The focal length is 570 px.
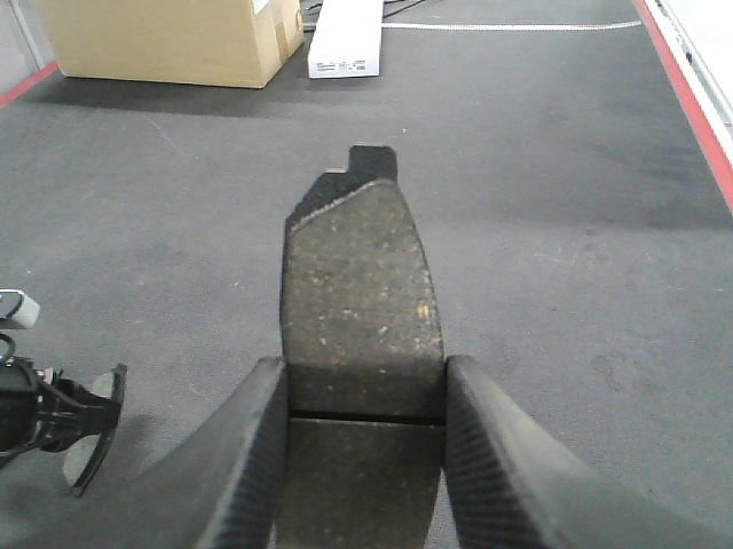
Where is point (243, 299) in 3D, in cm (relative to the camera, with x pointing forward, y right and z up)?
(66.6, -14.4, -5.1)

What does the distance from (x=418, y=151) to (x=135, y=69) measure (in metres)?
0.627

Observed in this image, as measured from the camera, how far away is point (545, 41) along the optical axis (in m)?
1.179

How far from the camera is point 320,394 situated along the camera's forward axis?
0.119m

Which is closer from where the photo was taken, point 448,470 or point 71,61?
point 448,470

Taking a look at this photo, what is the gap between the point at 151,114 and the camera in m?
1.045

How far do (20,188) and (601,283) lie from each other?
2.775ft

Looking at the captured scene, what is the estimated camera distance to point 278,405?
109mm

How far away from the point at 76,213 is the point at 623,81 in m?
0.934

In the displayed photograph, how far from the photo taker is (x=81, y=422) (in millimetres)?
449

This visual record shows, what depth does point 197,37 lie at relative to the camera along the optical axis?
3.468 feet

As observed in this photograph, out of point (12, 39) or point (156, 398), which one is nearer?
point (156, 398)

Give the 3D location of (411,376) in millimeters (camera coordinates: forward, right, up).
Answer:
(120, 10, -26)

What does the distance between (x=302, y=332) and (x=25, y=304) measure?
392mm

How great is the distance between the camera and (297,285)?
0.404 feet

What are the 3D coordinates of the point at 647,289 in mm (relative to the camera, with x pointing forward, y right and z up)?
(636, 312, -38)

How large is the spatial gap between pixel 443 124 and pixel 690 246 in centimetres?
43.0

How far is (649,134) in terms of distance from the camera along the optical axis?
0.887 m

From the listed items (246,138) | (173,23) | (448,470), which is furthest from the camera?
(173,23)

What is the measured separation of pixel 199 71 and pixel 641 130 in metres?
0.797

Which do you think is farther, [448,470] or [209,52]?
[209,52]

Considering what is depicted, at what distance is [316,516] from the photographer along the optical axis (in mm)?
120

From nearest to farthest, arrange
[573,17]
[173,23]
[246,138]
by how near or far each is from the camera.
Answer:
[246,138], [173,23], [573,17]
